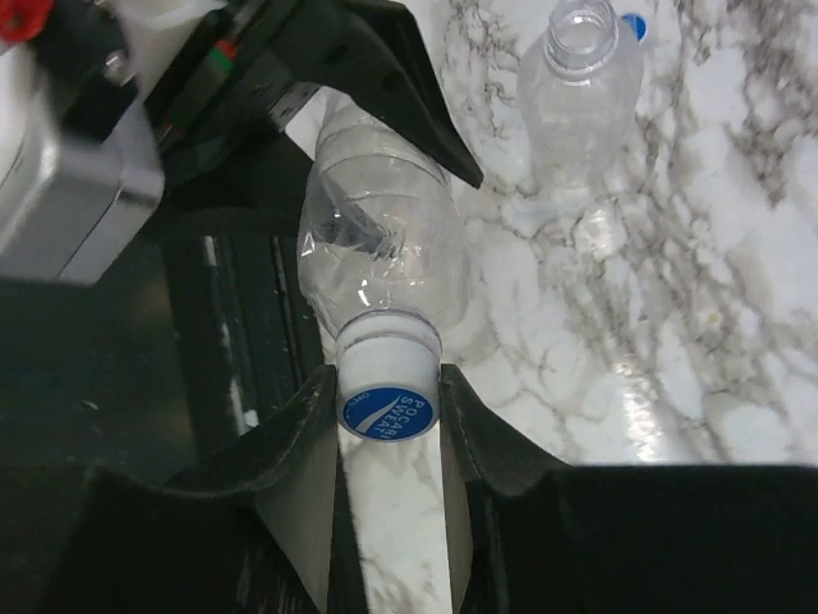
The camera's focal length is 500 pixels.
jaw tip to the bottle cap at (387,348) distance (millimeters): 18
